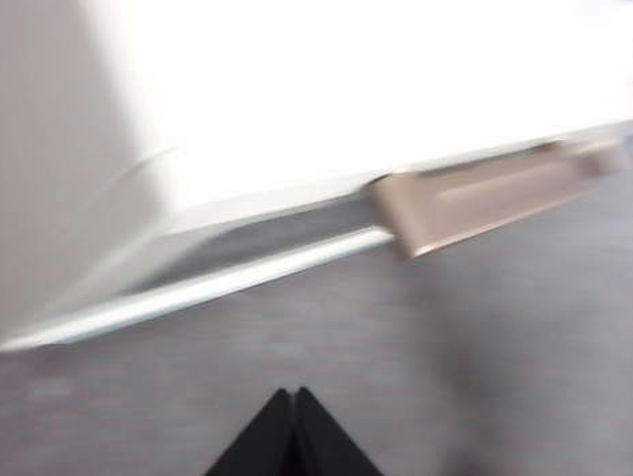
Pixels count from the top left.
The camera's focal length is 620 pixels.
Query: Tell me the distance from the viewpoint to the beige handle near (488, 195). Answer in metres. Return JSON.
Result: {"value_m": 0.221}
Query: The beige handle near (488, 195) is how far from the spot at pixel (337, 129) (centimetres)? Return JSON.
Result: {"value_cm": 8.6}
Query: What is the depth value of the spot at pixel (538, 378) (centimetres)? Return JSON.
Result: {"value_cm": 55.9}
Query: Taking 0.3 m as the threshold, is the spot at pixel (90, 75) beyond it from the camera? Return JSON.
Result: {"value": false}
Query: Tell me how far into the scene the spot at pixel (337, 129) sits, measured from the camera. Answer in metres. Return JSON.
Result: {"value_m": 0.157}
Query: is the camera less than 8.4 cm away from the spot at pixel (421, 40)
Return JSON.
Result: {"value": false}
